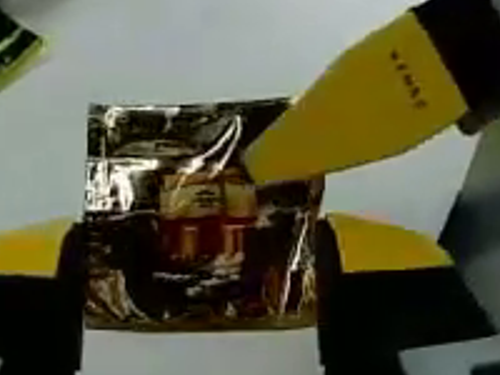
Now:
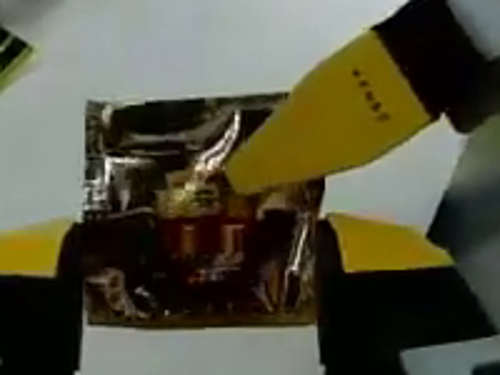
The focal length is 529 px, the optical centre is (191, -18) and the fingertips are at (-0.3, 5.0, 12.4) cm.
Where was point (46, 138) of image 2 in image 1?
[51, 135]
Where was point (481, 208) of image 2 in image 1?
[495, 213]
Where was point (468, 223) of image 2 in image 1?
[482, 228]
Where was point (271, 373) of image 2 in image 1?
out of view
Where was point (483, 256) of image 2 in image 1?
[490, 261]
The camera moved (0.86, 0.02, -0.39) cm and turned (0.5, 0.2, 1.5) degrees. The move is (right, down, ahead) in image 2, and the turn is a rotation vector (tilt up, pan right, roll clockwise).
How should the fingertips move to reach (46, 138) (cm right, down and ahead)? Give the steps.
Match in image 1: (51, 135)
Lens distortion: too large to triangulate
Depth by eye: about 32.4 cm
Right of the camera: about -9.4 cm
Down from the camera: about 10.2 cm
Offset = (right, down, depth) - fingertips = (-9.4, 10.2, 32.4) - (-0.3, 5.0, 12.4) = (-9.1, 5.2, 20.0) cm
Would the fingertips close on that exact spot? no
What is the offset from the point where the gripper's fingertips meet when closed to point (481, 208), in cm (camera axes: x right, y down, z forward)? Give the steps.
Match in image 1: (495, 213)
Lens distortion: too large to triangulate
Depth by eye: about 26.1 cm
Right of the camera: about 17.4 cm
Down from the camera: about 13.5 cm
Offset = (right, down, depth) - fingertips = (17.4, 13.5, 26.1) - (-0.3, 5.0, 12.4) = (17.7, 8.5, 13.7) cm
Would the fingertips close on that exact spot? no
